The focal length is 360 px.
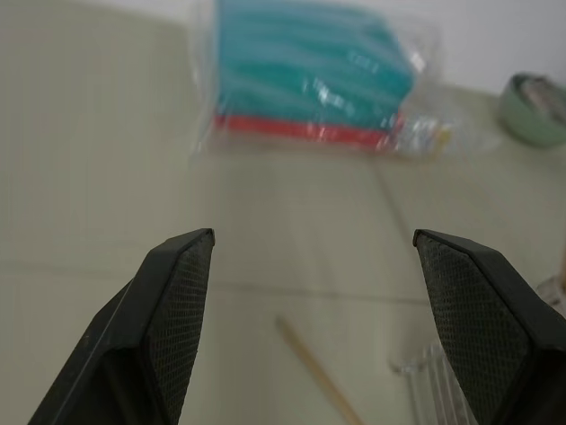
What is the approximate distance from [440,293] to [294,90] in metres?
0.317

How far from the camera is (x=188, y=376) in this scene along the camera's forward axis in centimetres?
7.7

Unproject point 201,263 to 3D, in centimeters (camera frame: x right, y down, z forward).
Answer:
(-2.1, 1.3, 9.1)

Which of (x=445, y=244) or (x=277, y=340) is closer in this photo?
(x=445, y=244)

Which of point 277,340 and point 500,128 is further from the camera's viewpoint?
point 500,128

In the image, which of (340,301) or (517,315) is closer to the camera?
(517,315)

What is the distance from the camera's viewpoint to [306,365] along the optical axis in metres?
0.247

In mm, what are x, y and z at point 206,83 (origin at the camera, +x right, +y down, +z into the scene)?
(-80, -135, 371)

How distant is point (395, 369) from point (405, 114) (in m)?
0.291

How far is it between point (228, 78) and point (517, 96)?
401mm

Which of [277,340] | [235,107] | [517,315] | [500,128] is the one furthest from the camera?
[500,128]

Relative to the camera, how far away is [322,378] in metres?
0.244

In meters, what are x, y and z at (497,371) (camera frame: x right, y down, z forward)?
(0.039, 0.029, 0.065)

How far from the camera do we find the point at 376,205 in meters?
0.369

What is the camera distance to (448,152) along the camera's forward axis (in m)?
0.457

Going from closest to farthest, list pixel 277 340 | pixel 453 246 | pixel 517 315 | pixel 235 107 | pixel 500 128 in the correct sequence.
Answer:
pixel 517 315, pixel 453 246, pixel 277 340, pixel 235 107, pixel 500 128

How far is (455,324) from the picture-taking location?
80mm

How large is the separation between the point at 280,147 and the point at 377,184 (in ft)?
0.370

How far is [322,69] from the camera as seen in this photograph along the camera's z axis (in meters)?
0.371

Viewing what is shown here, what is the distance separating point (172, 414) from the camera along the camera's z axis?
6.8 centimetres

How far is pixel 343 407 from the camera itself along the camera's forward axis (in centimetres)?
23.6

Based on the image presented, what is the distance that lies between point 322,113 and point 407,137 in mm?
115

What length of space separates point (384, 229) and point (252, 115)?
0.584 ft
